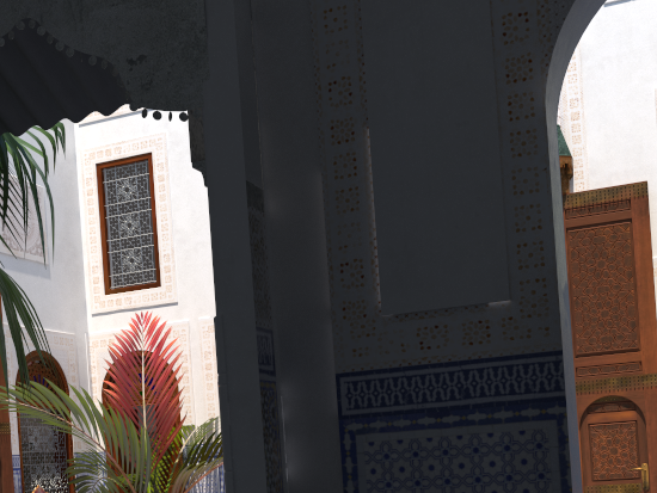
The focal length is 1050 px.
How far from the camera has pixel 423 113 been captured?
2.18m

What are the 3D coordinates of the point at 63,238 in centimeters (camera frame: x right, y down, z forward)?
(-192, -7, 765)

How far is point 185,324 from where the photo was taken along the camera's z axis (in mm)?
7471

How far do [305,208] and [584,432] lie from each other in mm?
4579

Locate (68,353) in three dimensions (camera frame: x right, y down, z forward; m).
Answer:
(-1.86, 0.75, 7.43)

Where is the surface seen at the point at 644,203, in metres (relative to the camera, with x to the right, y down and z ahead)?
(1.85, -0.23, 6.50)

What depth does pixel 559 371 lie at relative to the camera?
6.61ft

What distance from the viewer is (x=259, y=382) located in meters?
2.12

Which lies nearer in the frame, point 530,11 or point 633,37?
point 530,11

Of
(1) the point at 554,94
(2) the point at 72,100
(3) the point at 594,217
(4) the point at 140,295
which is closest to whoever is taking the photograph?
(1) the point at 554,94

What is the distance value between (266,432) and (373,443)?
219 mm

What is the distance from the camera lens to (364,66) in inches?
88.4

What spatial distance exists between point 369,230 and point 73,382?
566 cm

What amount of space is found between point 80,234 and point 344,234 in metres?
5.97

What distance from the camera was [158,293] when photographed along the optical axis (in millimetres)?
7586

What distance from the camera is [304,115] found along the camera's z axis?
7.53 ft

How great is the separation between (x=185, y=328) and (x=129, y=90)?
18.0 ft

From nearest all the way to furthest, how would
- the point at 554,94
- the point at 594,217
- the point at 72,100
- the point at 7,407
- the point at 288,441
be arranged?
the point at 554,94
the point at 288,441
the point at 72,100
the point at 7,407
the point at 594,217

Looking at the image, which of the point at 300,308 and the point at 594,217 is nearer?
the point at 300,308

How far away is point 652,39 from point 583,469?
257cm

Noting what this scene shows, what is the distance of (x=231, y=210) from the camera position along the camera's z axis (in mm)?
1984

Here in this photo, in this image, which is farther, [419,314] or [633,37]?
[633,37]

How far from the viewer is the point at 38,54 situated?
3164mm
